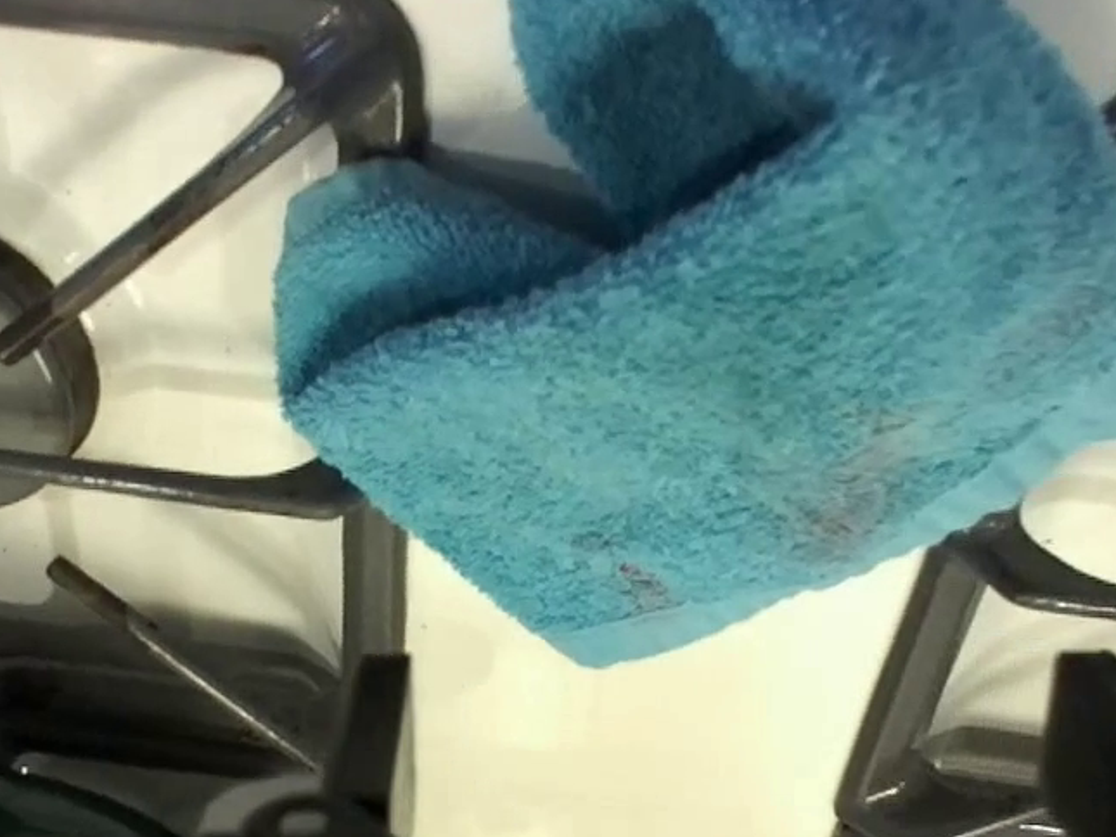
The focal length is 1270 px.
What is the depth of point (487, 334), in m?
0.218
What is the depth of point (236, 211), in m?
0.306
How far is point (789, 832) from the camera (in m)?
0.417
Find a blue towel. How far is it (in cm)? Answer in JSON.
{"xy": [767, 386], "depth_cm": 21.5}
